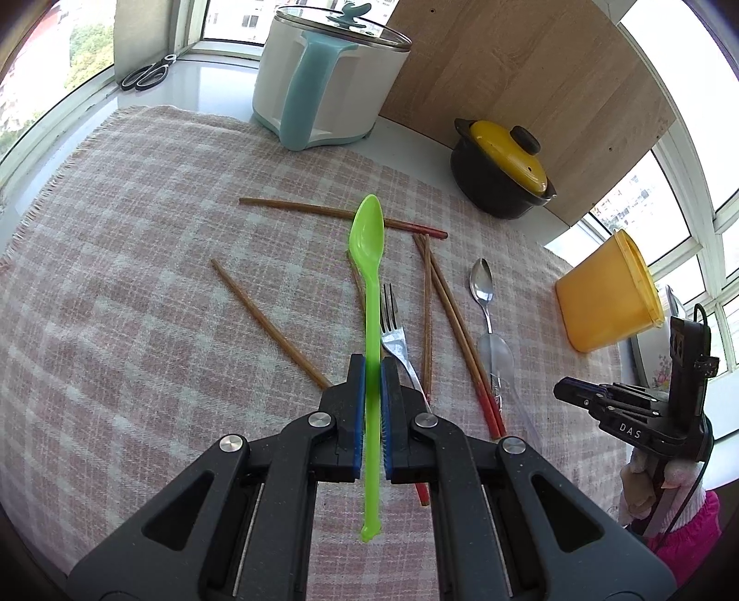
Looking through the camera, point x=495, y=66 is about 0.30 m away.
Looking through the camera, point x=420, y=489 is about 0.17 m away.
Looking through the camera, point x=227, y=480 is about 0.05 m away.
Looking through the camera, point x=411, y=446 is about 0.07 m away.
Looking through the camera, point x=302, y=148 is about 0.27 m away.
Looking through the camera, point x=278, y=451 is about 0.06 m away.
